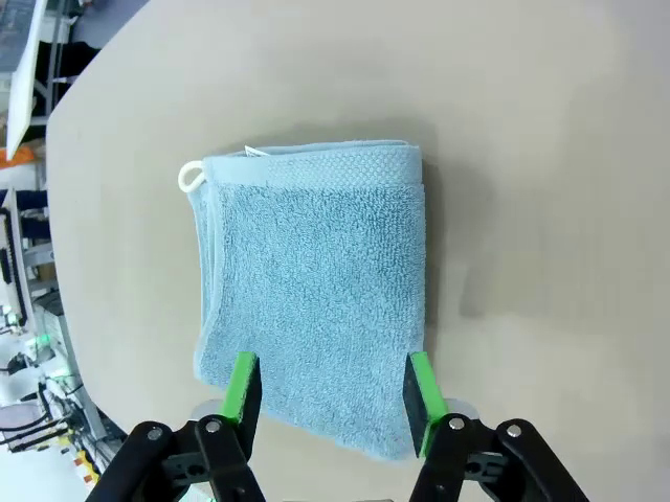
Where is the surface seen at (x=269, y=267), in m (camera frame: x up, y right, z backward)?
(-0.005, -0.041, -0.229)

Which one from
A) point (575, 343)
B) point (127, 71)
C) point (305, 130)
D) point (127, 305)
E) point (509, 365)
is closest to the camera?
point (575, 343)

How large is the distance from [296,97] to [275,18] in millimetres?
65

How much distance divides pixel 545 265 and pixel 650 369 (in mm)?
76

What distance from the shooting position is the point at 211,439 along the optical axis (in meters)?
0.09

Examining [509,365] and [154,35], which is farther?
[154,35]

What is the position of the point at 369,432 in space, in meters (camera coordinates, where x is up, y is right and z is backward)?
(-0.099, 0.019, -0.202)

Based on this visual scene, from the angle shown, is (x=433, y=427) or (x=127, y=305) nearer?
(x=433, y=427)

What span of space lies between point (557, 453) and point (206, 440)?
0.18 m

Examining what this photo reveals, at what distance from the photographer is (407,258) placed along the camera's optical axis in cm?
17.4

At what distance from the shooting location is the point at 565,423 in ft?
0.51

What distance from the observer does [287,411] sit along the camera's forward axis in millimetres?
235

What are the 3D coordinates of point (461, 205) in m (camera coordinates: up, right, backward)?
(0.026, 0.060, -0.174)

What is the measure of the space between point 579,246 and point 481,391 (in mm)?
90

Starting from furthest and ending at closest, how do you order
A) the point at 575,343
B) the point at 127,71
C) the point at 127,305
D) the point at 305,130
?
the point at 127,305, the point at 127,71, the point at 305,130, the point at 575,343

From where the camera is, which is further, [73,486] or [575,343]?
[73,486]

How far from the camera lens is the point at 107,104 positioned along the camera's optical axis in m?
0.38

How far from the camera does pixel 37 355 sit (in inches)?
67.60

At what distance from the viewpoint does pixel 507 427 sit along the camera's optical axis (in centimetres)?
9.0

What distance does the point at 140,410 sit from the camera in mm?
464

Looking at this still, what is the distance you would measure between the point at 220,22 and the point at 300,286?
8.49 inches

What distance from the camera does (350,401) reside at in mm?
208

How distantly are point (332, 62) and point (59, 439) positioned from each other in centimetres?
259.1
